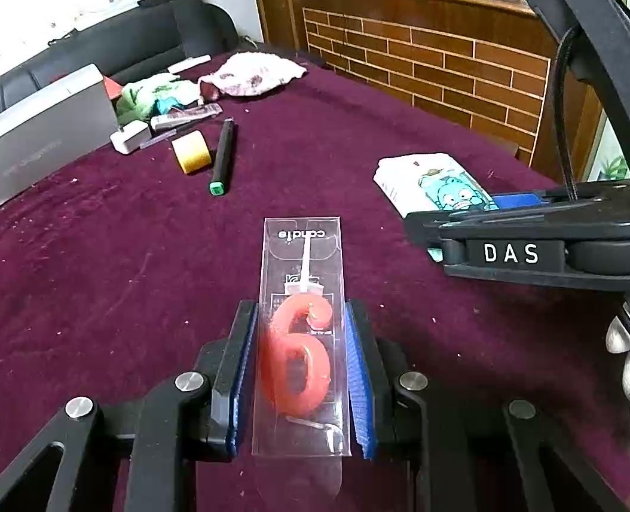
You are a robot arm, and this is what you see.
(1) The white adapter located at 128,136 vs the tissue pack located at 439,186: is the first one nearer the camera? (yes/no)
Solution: no
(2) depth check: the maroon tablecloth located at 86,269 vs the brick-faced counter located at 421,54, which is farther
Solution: the brick-faced counter
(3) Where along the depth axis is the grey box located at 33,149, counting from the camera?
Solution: around 38.6 centimeters
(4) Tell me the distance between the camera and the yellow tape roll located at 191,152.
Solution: around 36.1 centimeters
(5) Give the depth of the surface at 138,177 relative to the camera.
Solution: around 39.3 centimeters
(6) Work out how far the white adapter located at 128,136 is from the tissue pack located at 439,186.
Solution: around 40.4 centimeters
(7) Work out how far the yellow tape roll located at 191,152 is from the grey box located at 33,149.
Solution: around 26.7 centimeters
